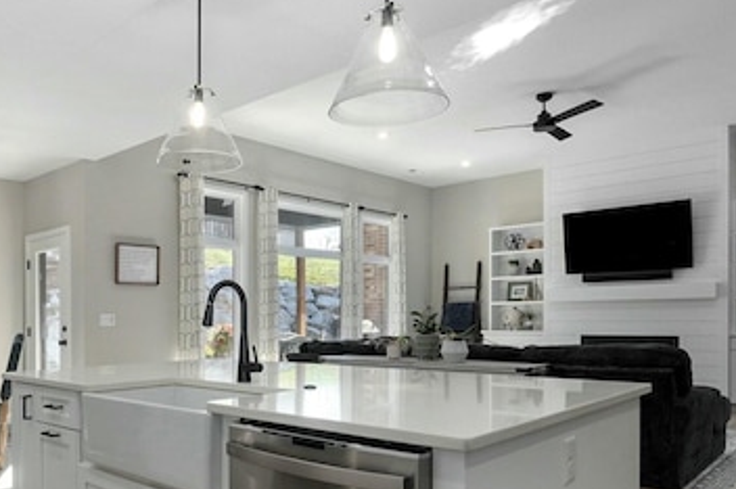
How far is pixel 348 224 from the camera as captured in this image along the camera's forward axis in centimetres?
826

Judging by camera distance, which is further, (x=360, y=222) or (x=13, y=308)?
(x=360, y=222)

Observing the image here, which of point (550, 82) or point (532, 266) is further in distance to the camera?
point (532, 266)

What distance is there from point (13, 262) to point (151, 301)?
166cm

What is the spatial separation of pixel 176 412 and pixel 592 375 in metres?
3.07

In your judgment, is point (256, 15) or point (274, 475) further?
point (256, 15)

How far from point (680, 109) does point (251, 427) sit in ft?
20.6

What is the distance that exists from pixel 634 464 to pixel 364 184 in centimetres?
676

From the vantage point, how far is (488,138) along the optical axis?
7.50 metres

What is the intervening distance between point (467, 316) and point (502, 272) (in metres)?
0.78

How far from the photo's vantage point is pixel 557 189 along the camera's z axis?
27.9ft

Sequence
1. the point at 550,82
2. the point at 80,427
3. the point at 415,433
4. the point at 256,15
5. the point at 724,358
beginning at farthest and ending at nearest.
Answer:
the point at 724,358 → the point at 550,82 → the point at 256,15 → the point at 80,427 → the point at 415,433

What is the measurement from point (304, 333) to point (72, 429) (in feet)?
18.1

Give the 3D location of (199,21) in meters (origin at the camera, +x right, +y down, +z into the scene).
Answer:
(-0.82, -1.06, 3.10)

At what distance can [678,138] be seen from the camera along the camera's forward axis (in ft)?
25.4

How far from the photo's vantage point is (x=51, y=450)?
2351 mm

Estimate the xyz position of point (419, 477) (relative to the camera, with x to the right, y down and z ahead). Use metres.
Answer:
(0.10, 0.49, 1.33)

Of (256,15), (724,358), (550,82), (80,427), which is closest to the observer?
(80,427)

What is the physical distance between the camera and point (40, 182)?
6225 millimetres

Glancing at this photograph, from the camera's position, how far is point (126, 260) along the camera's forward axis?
5.83 metres

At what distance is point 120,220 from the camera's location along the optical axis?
231 inches

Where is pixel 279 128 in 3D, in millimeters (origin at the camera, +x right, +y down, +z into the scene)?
(-949, -1180, 6682)

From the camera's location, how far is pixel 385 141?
7.41m
